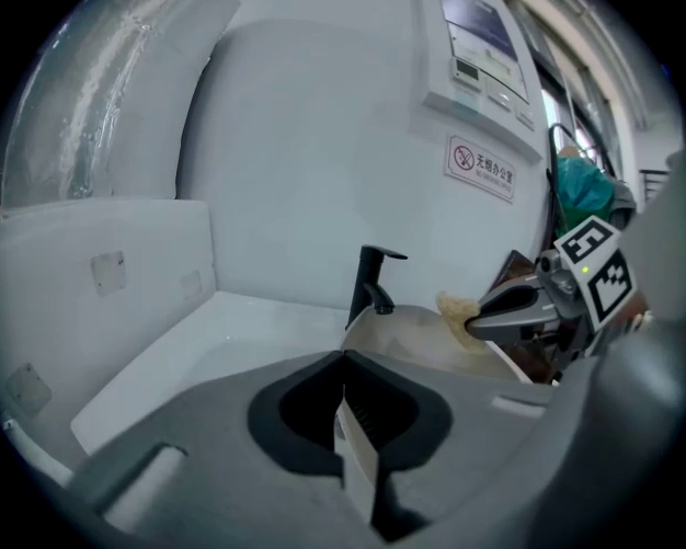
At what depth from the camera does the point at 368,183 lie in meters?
0.332

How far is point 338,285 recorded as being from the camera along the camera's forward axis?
1.306ft

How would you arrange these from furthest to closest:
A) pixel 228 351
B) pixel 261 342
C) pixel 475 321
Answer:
1. pixel 261 342
2. pixel 228 351
3. pixel 475 321

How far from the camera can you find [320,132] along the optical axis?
0.294 m

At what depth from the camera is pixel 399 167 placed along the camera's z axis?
1.052 feet

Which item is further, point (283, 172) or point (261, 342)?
point (283, 172)

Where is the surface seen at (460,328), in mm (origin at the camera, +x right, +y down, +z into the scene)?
(149, 68, 178)

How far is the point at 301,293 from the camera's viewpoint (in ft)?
1.320

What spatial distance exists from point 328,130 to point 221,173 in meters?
0.270

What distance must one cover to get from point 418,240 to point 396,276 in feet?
0.337

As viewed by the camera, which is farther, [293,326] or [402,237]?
[402,237]

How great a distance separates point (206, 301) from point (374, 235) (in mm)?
430

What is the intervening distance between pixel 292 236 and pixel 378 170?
0.799 feet

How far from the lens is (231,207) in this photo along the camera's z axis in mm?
336

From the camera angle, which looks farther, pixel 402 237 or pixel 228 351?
pixel 402 237

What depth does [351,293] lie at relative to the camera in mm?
405

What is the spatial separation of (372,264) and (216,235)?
1.264 ft

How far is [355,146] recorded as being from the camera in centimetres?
30.6

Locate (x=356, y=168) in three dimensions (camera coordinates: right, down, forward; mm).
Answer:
(30, -232, 322)

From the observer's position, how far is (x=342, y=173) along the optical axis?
325 millimetres

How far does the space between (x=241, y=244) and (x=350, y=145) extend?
1.120 feet

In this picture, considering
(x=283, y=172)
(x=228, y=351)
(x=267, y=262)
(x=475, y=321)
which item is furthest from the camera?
(x=267, y=262)

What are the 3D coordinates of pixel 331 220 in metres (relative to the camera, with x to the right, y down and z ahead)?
(-0.026, -0.119, 0.355)
